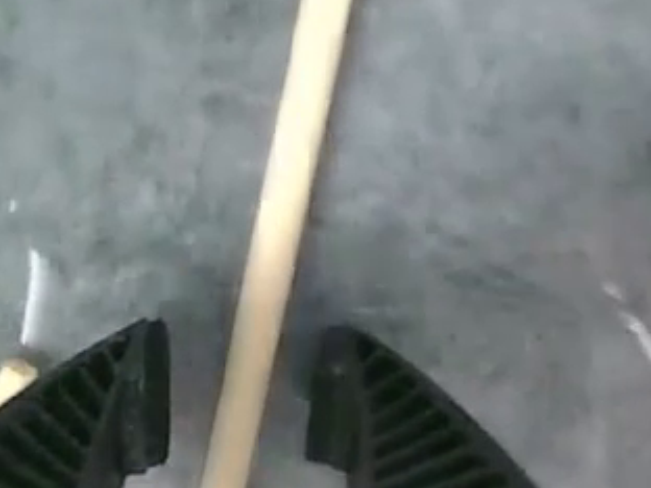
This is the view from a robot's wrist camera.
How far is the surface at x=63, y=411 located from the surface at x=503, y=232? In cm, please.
About 5.8 cm.
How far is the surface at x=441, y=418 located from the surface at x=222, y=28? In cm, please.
About 5.2 cm.
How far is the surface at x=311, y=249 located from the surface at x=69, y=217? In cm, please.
About 3.1 cm.
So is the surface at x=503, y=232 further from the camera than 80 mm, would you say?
yes
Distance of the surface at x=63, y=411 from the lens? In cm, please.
About 10.4 cm.
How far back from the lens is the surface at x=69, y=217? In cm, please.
11.5 cm or so.
